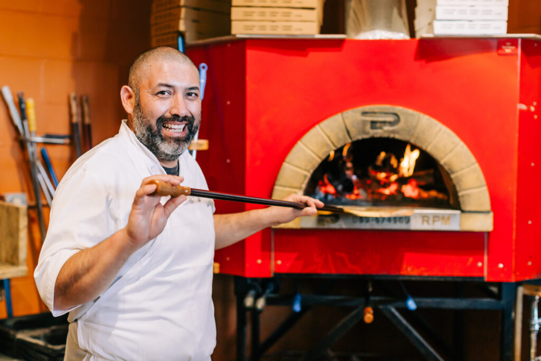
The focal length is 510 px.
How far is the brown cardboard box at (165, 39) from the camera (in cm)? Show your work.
Endpoints: (150, 39), (177, 40)
Physical size ≈ 16.0 cm
Size in the image = √((177 − 150)² + (40 − 39)²) = 27 px
Distance = focal length × physical size / size in the image = 510 × 16.0 / 27 = 302.2 cm
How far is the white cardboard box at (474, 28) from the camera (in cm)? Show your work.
Endpoints: (433, 27), (507, 27)
Physical size ≈ 35.6 cm
Size in the image = 507 − 433 = 74 px
Distance = focal length × physical size / size in the image = 510 × 35.6 / 74 = 245.4 cm
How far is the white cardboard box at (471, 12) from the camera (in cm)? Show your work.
Endpoints: (435, 12), (507, 13)
Physical size ≈ 34.6 cm
Size in the image = √((507 − 435)² + (13 − 12)²) = 72 px
Distance = focal length × physical size / size in the image = 510 × 34.6 / 72 = 245.1 cm
